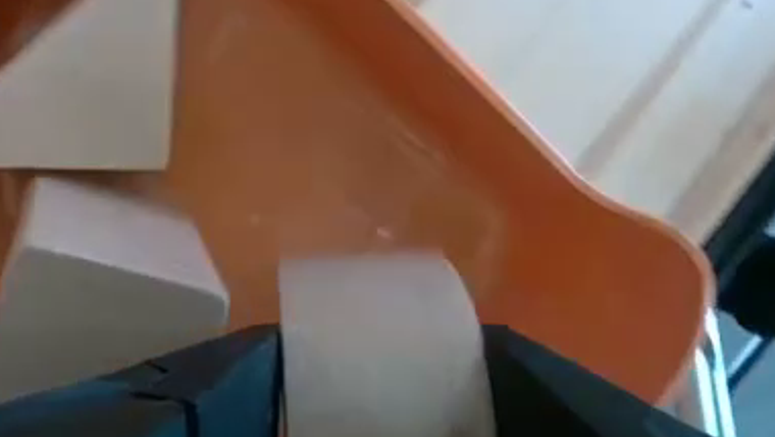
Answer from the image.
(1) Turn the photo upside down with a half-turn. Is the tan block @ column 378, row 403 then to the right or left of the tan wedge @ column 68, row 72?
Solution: left
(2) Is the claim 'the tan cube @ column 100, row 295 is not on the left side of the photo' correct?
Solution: no
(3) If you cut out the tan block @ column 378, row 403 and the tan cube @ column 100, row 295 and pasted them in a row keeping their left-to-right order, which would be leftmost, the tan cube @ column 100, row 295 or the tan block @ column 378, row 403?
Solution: the tan cube
